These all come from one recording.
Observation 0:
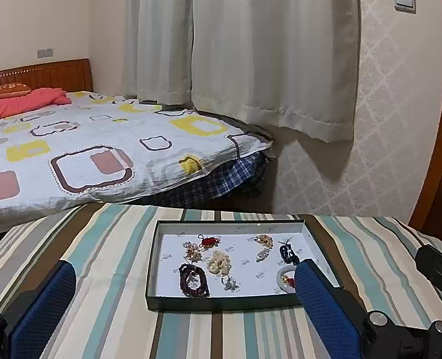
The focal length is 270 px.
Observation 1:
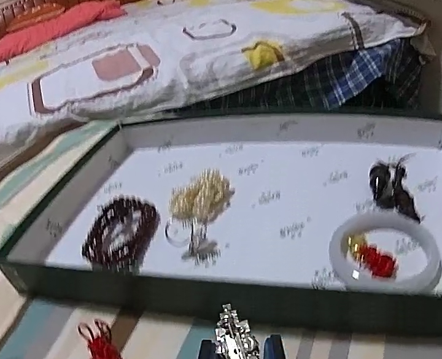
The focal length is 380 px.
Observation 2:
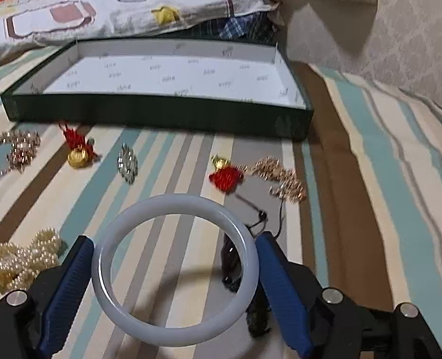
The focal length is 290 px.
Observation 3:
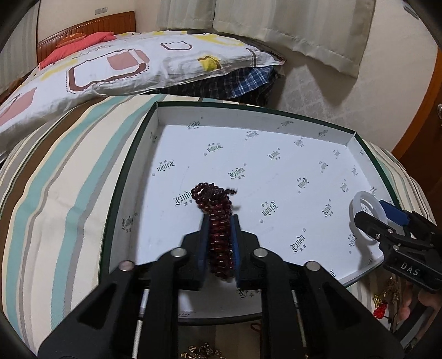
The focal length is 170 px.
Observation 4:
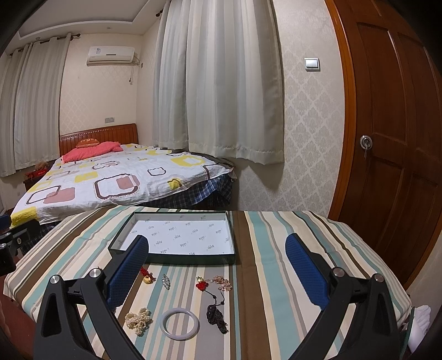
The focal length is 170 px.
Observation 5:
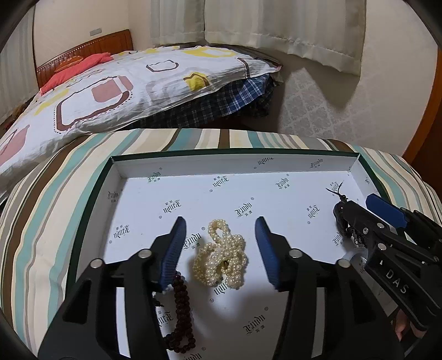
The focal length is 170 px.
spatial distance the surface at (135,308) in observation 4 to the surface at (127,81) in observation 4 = 3.108 m
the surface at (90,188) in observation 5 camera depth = 0.174 m
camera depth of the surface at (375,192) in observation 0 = 0.941 m
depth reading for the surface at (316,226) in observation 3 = 0.144 m
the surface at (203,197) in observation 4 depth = 1.039 m
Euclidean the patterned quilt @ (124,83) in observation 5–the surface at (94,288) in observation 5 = 0.557 m
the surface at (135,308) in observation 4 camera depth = 0.243 m
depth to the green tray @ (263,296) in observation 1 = 0.170 m
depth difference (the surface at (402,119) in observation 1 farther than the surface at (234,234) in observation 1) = 0.052 m
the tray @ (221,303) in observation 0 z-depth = 0.368 m
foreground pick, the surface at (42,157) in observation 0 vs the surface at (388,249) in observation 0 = the surface at (388,249) in observation 0
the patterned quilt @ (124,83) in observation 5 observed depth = 0.405 m
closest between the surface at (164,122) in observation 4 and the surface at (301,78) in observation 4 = the surface at (301,78) in observation 4
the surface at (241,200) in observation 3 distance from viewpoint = 0.151 m
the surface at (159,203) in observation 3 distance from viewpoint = 0.137 m
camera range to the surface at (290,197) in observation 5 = 0.174 m
